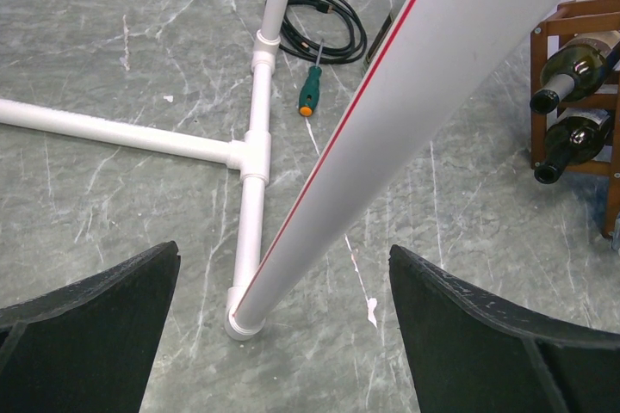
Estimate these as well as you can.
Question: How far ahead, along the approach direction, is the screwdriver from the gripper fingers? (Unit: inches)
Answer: Approx. 14.8 inches

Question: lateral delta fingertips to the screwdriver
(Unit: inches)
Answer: Right 0.8 inches

